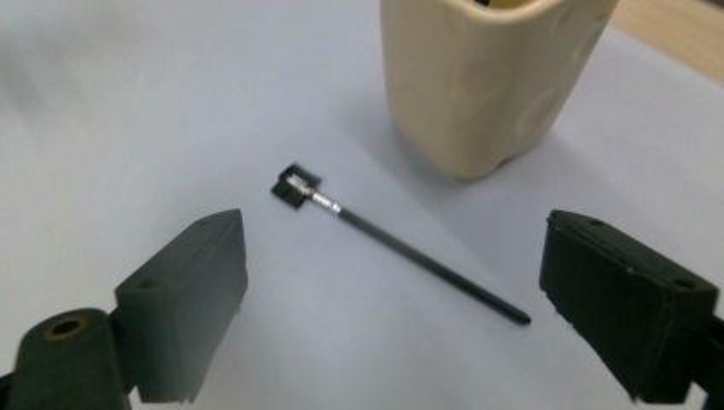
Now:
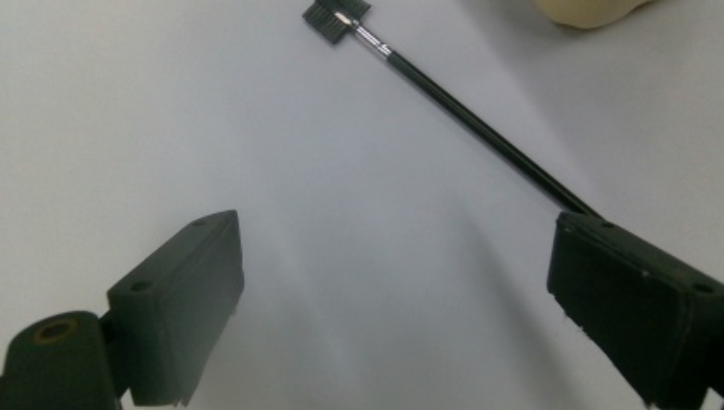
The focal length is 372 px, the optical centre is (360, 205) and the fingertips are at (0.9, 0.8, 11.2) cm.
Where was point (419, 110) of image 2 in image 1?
[368, 249]
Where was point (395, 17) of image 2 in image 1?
[341, 184]
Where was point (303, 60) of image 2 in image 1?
[273, 222]
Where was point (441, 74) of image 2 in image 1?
[380, 220]
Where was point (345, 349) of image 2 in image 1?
out of view
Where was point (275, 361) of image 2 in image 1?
out of view
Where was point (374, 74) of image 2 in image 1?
[330, 227]
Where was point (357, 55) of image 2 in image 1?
[315, 214]
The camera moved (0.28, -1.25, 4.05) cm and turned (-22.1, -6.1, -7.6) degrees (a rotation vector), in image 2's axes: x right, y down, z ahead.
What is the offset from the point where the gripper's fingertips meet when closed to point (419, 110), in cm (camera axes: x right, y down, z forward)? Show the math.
Same point in image 1: (368, 249)
Lens distortion: small
Corrected for the turn = (368, 249) rotated by (22.1, 6.1, 7.6) degrees = (413, 106)
Disparity in x = 413 − 419 = -6 px, too small to triangulate
Depth by eye ≈ 16.3 cm
Right of the camera = (x − centre x) × depth ÷ focal length = (419 − 360) × 16.3 ÷ 372 = 2.6 cm
Down from the camera = (y − centre y) × depth ÷ focal length = (110 − 205) × 16.3 ÷ 372 = -4.2 cm
From the fingertips = (right, down, depth) − fingertips = (2.6, -4.2, 16.3) − (0.9, 0.8, 11.2) = (1.7, -5.0, 5.1) cm
If I closed now, would that point be between the fingertips? no
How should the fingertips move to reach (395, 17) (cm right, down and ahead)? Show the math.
Same point in image 1: (341, 184)
Lens distortion: small, but the parallax is too slight for a reliable depth
Depth by eye ≈ 17.0 cm
Right of the camera = (x − centre x) × depth ÷ focal length = (395 − 360) × 17.0 ÷ 372 = 1.6 cm
Down from the camera = (y − centre y) × depth ÷ focal length = (17 − 205) × 17.0 ÷ 372 = -8.6 cm
From the fingertips = (right, down, depth) − fingertips = (1.6, -8.6, 17.0) − (0.9, 0.8, 11.2) = (0.7, -9.4, 5.8) cm
If I closed now, would that point be between the fingertips? no
